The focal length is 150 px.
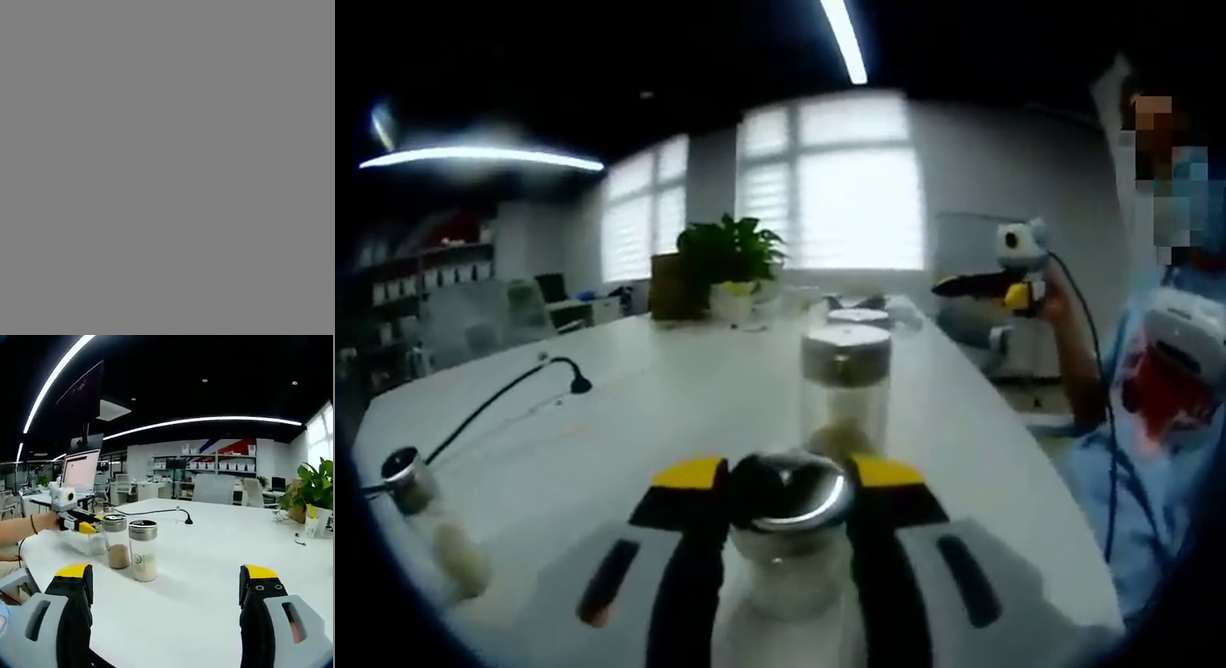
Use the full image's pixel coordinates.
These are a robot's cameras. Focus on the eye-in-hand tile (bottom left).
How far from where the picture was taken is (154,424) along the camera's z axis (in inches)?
151.37

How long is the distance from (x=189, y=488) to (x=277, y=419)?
3.944 m

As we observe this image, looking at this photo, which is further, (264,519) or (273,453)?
(273,453)

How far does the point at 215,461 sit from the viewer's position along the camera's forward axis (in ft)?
16.036

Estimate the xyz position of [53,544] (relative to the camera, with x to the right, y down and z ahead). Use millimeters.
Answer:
(-382, 147, 369)

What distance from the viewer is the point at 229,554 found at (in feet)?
1.249

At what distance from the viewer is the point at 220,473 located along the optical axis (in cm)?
483.9

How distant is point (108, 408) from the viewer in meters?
2.636

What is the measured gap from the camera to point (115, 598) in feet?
0.708

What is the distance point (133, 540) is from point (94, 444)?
2.024m

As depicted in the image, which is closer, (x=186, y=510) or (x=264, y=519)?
(x=264, y=519)

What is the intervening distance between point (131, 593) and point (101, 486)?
3.061 meters

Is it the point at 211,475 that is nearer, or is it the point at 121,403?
the point at 211,475

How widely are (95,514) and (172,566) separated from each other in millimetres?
268

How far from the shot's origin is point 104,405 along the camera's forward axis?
97.10 inches

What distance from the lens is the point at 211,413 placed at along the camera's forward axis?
11.231 feet

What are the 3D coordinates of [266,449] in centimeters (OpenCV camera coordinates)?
(345.6, -178.1, 396.6)
